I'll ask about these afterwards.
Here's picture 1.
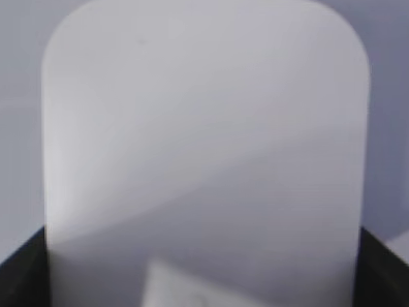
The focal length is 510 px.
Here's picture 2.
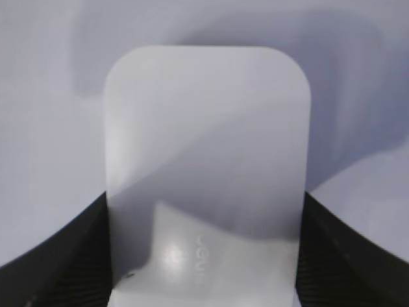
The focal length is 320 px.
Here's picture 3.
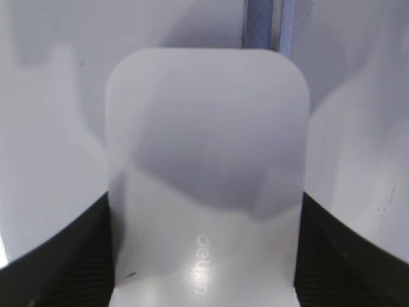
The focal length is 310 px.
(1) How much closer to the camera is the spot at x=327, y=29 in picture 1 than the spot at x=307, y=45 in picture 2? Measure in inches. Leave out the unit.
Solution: 1.5
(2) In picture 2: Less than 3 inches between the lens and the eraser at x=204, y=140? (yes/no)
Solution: No
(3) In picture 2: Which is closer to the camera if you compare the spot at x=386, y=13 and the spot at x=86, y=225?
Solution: spot at x=86, y=225
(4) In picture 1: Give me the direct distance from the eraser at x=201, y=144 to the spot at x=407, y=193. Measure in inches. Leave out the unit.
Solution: 3.0
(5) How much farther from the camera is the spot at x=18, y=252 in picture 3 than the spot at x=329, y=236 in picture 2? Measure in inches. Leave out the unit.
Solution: 2.9
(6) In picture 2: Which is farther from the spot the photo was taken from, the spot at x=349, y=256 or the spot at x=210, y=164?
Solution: spot at x=210, y=164
